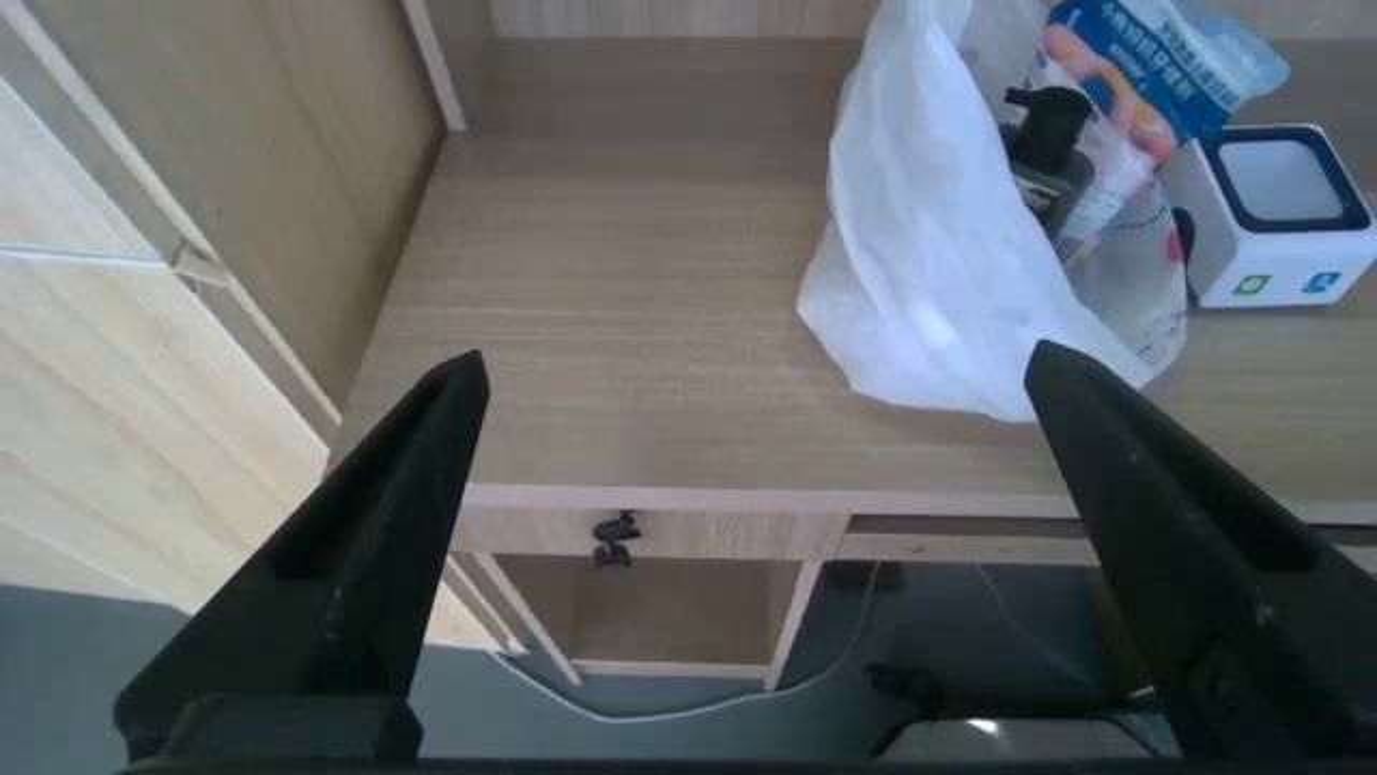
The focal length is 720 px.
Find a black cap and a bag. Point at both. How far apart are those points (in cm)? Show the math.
Black cap: at (1059, 106), depth ≈ 38.9 cm
Bag: at (934, 293), depth ≈ 39.2 cm
Offset across the image ≈ 12.3 cm
Depth offset = 39.2 - 38.9 = 0.3 cm
Straight-line distance = sqrt(offset across the image^2 + depth offset^2) = sqrt(12.3^2 + 0.3^2) = 12.3 cm
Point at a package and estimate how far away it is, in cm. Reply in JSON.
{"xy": [1165, 63], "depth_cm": 40.6}
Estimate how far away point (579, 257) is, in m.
0.509
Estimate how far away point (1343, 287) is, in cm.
46.7
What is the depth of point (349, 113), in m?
0.476
